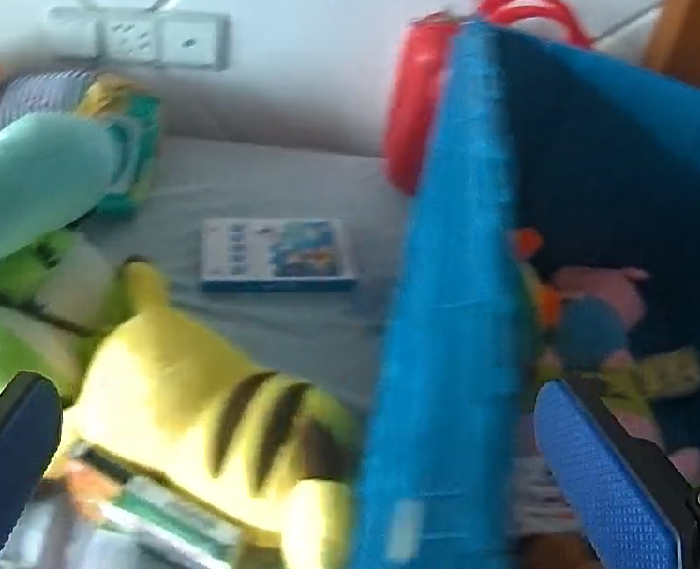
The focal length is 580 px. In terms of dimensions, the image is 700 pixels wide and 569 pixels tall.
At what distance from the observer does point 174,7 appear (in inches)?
27.34

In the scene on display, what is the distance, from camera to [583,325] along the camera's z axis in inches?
22.24

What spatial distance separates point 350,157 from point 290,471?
0.54m

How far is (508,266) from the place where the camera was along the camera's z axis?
269mm

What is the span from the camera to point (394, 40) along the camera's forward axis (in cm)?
75.3

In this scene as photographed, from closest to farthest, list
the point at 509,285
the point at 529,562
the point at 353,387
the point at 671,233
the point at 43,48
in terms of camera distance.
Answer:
1. the point at 509,285
2. the point at 529,562
3. the point at 353,387
4. the point at 671,233
5. the point at 43,48

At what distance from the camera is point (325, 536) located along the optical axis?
14.15 inches

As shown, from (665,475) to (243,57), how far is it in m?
0.79

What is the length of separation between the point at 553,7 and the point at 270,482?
2.035ft

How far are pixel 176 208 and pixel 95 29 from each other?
0.970ft

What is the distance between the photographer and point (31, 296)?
1.492 ft

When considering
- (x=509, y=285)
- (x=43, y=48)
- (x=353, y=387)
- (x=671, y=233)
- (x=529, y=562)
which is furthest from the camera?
(x=43, y=48)

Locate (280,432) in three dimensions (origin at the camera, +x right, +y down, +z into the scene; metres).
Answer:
(-0.048, 0.107, 0.404)

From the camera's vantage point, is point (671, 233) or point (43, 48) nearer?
point (671, 233)

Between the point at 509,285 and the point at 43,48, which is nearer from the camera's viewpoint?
the point at 509,285

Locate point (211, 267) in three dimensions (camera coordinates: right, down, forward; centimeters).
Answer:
(-15.2, -1.7, 62.3)

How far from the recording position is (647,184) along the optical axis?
0.59 m

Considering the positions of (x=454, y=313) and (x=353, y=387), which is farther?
(x=353, y=387)

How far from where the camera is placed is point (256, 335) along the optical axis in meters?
0.59

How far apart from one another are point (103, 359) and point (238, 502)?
0.15 metres

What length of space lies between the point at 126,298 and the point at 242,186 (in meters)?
0.28

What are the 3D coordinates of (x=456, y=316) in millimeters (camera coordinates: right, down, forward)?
(50, 15, 266)

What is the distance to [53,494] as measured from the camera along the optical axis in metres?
0.43
